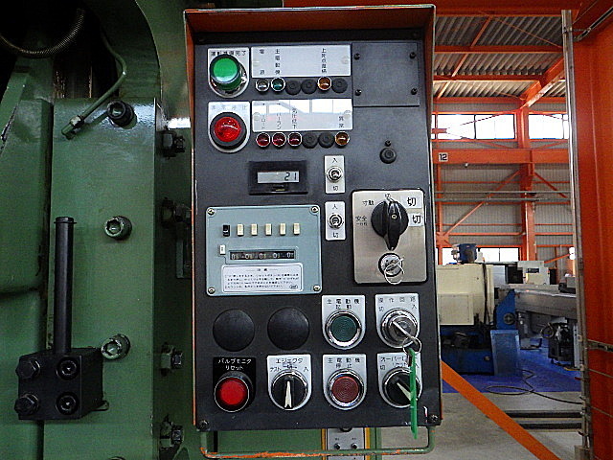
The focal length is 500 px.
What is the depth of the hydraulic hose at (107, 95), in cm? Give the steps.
Opposite edges: (107, 40), (66, 138)
Real size ≈ 14.8 cm
Size in the image = √((107 - 66)² + (138 - 40)²) = 106 px
Distance = focal length · real size / size in the image = 500 · 14.8 / 106 = 69.8 cm
